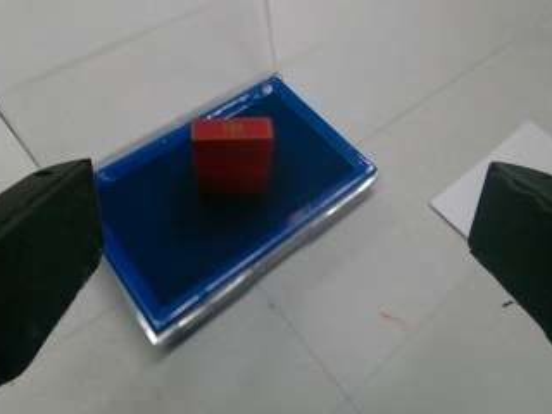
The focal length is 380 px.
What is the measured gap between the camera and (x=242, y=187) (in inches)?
6.98

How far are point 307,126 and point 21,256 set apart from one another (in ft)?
0.547

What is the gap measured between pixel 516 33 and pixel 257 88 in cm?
22.0

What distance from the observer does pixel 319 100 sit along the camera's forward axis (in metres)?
0.238

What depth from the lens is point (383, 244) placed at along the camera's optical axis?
7.63 inches

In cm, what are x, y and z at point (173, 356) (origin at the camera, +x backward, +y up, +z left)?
(-15.7, -6.4, 4.4)

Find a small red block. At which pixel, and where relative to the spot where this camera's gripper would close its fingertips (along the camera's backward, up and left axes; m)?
[230, 156], offset (-0.051, 0.017, 0.020)

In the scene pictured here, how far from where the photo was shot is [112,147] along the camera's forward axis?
204 millimetres

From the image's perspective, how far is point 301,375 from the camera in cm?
15.9

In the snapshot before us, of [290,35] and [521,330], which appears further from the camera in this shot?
[290,35]

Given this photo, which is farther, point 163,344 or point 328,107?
point 328,107

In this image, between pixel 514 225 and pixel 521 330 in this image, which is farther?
pixel 521 330

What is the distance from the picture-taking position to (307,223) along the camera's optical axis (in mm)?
178

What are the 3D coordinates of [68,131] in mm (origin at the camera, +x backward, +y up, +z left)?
(-182, 37, 104)

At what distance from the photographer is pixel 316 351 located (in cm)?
16.5

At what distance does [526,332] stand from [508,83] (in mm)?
172

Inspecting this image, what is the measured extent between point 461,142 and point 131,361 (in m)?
0.217

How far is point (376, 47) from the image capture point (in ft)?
0.881

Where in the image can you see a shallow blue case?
(156, 250)
